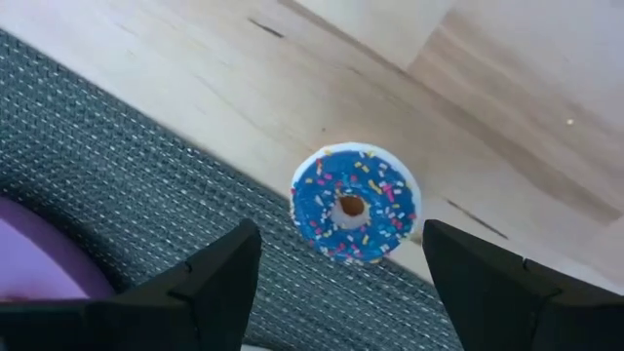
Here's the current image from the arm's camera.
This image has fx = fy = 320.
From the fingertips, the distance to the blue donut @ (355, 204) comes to 1.6 cm.
